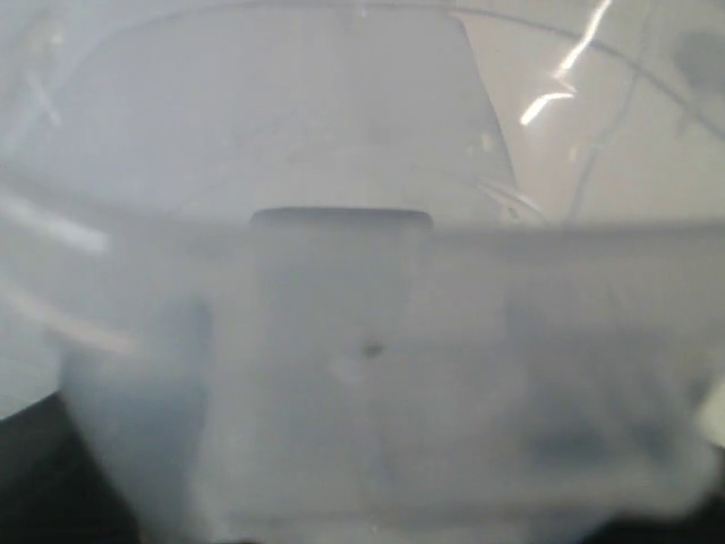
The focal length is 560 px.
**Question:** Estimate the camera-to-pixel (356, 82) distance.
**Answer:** 51.8 cm

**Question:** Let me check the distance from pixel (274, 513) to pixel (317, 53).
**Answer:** 51.1 cm

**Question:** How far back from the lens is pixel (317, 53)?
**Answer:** 51.9 cm

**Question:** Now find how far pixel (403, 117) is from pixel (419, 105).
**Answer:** 1.9 cm

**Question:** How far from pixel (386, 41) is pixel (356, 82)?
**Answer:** 5.3 cm

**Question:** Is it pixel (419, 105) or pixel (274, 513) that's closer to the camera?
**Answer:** Pixel (274, 513)

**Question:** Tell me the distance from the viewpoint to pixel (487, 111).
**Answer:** 50.2 cm

